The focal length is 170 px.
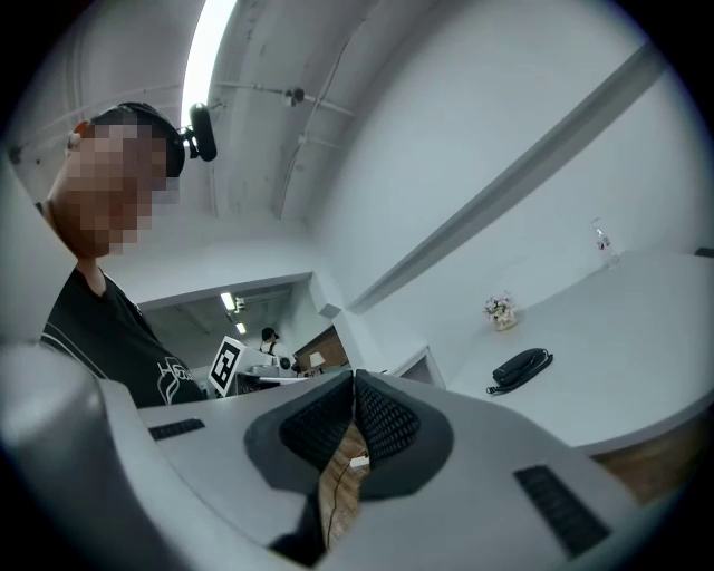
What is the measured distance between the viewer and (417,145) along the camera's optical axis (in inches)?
38.50

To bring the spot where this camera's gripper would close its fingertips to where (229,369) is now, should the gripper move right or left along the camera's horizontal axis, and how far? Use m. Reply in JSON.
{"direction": "left", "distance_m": 0.139}

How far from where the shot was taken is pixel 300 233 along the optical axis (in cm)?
242.6

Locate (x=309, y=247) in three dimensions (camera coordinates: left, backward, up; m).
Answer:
(0.693, -2.399, 0.571)

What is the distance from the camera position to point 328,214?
2023mm

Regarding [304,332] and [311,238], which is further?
[304,332]

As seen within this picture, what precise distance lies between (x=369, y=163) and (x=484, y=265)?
1.296 metres

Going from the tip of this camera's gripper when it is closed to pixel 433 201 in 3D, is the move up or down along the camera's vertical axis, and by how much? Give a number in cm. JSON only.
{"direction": "up", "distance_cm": 62.4}

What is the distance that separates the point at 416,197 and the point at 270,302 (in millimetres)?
4748

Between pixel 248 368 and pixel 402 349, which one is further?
pixel 402 349

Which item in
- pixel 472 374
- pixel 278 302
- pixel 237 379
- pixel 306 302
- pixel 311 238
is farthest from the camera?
pixel 278 302

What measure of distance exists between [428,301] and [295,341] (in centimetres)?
417.0

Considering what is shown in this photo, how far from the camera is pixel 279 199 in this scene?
2.140 m

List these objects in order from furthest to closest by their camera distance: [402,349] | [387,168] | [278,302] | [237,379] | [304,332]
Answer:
[278,302]
[304,332]
[402,349]
[387,168]
[237,379]

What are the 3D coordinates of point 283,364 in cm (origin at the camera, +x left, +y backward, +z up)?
(10.0, -21.0, -10.9)

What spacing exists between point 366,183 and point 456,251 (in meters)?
1.010

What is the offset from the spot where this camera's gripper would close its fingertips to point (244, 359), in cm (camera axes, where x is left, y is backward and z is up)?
(12.0, -5.6, -3.1)

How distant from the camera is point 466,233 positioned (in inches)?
40.00

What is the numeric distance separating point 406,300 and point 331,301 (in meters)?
0.958

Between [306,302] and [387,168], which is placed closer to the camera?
[387,168]

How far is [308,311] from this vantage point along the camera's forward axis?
3291mm

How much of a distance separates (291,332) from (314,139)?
14.724ft

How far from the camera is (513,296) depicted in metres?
0.836

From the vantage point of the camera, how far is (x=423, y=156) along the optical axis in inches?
38.36

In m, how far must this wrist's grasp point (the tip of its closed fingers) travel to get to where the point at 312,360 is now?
2.420

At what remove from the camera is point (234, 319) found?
4110mm

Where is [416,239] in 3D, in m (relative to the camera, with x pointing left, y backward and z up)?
(-0.442, -1.179, 0.343)
